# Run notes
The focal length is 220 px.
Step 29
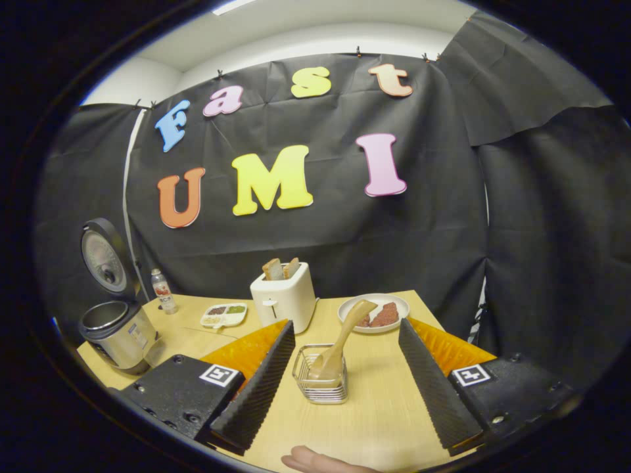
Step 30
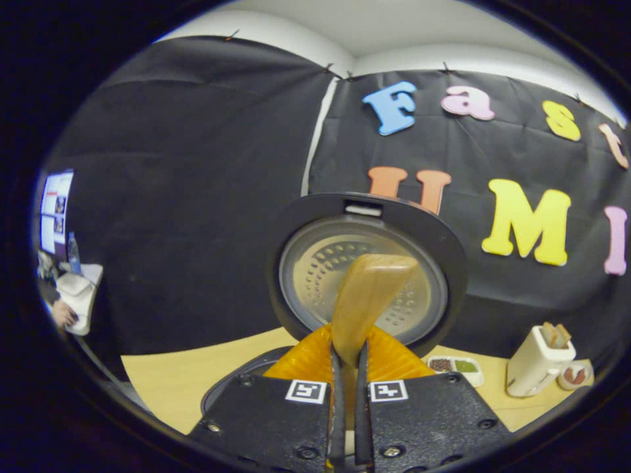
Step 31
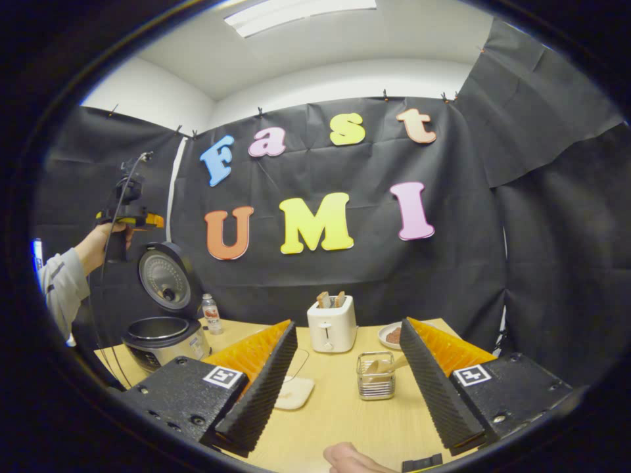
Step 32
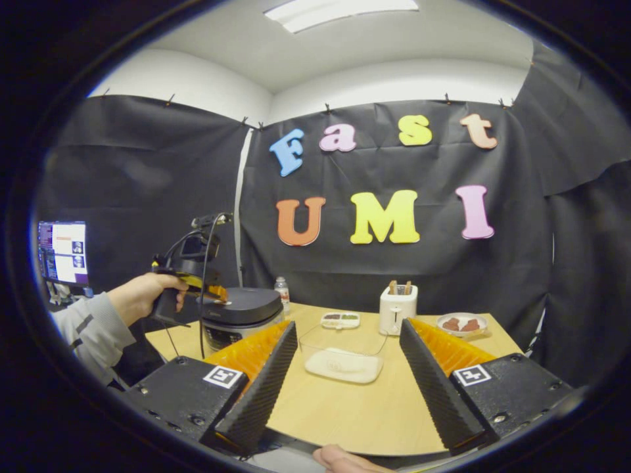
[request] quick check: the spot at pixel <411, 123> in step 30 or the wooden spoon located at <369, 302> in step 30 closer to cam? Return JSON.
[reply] {"value": "wooden spoon located at <369, 302> in step 30"}
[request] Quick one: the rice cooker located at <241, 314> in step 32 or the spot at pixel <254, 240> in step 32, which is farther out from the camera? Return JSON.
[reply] {"value": "spot at pixel <254, 240> in step 32"}
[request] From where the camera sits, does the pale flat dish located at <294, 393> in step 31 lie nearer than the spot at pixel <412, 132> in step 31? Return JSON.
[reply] {"value": true}
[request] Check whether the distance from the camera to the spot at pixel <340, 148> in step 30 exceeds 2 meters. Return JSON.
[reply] {"value": false}
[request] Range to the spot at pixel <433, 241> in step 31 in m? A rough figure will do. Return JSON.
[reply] {"value_m": 0.83}
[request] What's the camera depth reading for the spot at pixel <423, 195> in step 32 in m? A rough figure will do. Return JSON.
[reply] {"value_m": 0.95}
